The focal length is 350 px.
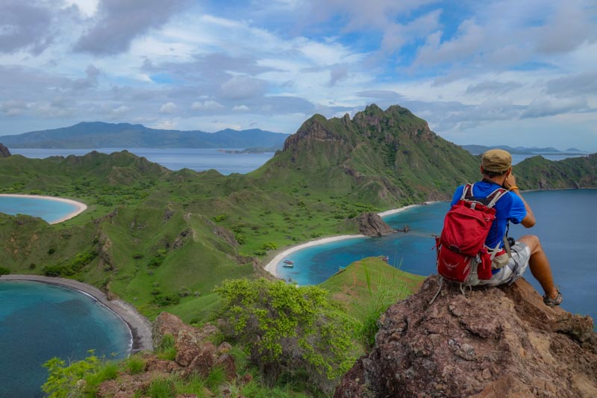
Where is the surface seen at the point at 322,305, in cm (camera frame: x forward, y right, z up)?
(2212, 148, -668)

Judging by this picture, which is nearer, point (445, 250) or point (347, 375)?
point (445, 250)

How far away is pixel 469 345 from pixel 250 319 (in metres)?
16.7

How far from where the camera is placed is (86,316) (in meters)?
61.2

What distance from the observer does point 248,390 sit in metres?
10.3

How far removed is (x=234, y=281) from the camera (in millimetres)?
23297

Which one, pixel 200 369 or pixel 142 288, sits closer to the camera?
pixel 200 369

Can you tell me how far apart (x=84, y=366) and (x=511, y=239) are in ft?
52.1

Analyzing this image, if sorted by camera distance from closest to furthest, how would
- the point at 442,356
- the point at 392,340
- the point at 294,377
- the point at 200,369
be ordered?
1. the point at 442,356
2. the point at 392,340
3. the point at 200,369
4. the point at 294,377

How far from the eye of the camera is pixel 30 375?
45.8 meters

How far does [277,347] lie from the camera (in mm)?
18203

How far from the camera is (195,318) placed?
1906 inches

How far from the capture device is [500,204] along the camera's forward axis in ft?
18.7

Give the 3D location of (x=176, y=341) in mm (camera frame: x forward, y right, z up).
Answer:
(13719, -4771, -5574)

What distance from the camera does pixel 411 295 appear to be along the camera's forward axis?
23.7ft

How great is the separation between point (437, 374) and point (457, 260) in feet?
5.58

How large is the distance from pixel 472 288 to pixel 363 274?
51.4 metres

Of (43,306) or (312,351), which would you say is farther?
(43,306)

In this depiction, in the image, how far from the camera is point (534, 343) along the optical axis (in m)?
5.58

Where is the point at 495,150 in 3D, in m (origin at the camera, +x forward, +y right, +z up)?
(5.98, 3.37, 0.83)

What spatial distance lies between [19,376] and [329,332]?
1879 inches

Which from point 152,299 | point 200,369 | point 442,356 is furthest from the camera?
point 152,299

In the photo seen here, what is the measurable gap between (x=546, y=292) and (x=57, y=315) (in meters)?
75.9
